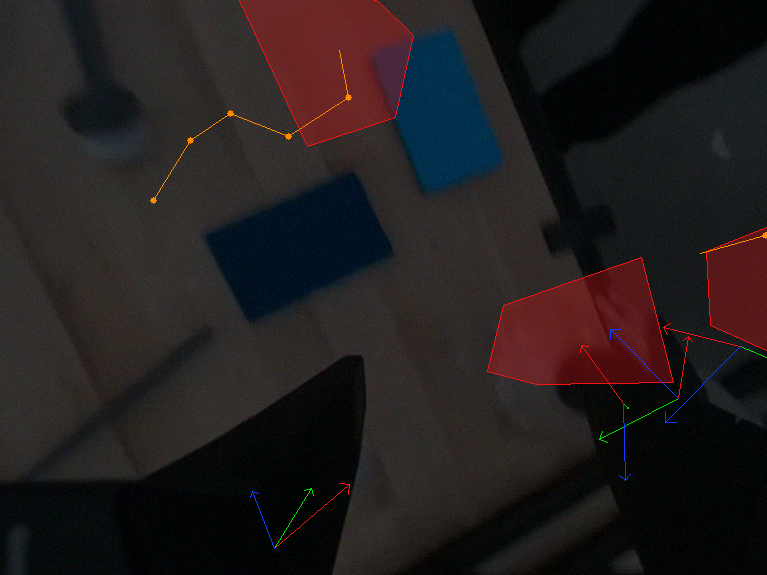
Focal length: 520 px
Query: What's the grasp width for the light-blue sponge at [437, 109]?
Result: To fit around the light-blue sponge at [437, 109], the fingers should spread 6.6 cm.
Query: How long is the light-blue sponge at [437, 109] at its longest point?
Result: From one end to the other, the light-blue sponge at [437, 109] is roughly 10.9 cm.
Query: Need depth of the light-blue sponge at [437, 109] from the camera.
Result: Measured from the camera, the light-blue sponge at [437, 109] is 36.1 cm away.
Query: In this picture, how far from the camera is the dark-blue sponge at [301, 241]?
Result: The z-distance from the camera to the dark-blue sponge at [301, 241] is 33.4 cm.
